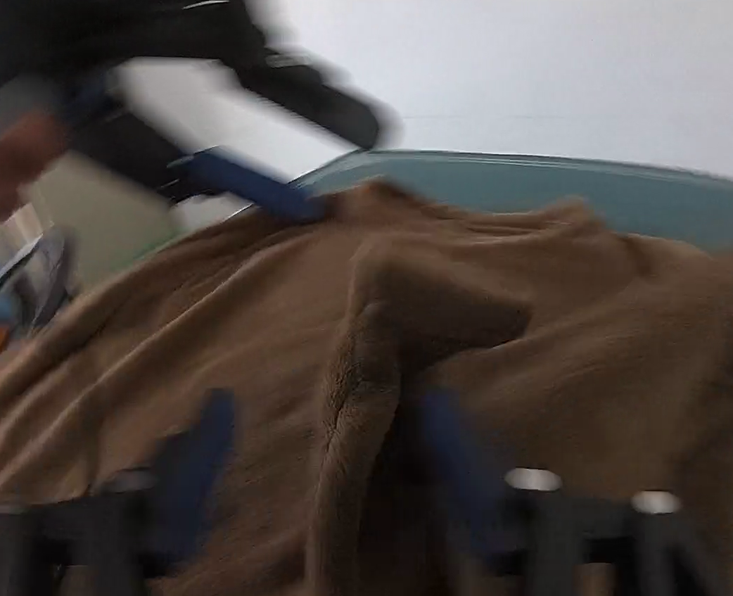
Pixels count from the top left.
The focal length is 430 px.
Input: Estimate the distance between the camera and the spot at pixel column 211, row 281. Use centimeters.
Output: 42.9 centimetres
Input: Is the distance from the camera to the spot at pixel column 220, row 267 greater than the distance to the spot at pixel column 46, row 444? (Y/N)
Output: Y
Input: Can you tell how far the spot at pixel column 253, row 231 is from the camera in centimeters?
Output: 52.3 centimetres
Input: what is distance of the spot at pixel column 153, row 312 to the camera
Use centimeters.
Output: 41.3 centimetres
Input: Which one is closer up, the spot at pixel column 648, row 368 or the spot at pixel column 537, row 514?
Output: the spot at pixel column 537, row 514
